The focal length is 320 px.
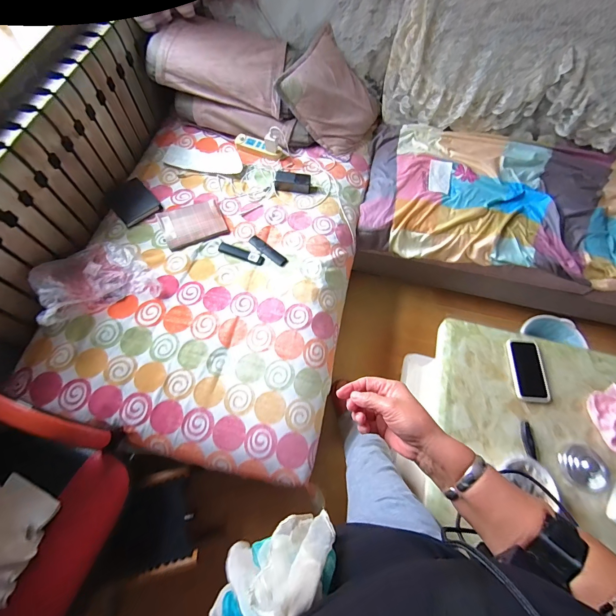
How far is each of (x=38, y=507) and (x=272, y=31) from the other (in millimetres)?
1697

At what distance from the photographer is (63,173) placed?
3.120 ft

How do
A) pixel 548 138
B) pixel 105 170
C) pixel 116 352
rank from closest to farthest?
pixel 116 352, pixel 105 170, pixel 548 138

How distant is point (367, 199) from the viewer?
1.204 m

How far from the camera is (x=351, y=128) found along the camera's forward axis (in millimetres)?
1265

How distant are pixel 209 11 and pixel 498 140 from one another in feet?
3.994

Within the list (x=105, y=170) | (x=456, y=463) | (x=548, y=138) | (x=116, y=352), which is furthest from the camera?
(x=548, y=138)

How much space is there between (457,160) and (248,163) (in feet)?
2.680

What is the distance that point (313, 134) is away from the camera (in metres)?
1.221

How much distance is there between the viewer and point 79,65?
0.947 meters

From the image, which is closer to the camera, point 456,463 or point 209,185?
point 456,463

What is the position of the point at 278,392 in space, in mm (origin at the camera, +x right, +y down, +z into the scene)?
(-82, 231, 876)

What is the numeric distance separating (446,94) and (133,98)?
1161 millimetres

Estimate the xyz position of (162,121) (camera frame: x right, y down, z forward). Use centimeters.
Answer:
(-59.5, -76.3, 130.8)

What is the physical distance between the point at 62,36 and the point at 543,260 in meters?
1.679

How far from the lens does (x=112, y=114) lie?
1086 mm

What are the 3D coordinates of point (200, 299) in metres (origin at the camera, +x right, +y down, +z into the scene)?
(-0.332, -0.027, 0.984)

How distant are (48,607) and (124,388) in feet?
1.850

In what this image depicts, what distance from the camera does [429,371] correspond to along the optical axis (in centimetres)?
113.9

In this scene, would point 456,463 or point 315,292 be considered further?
point 315,292

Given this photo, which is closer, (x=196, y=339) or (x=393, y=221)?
(x=196, y=339)

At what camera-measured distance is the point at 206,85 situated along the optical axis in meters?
1.140

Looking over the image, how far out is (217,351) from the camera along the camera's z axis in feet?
3.044
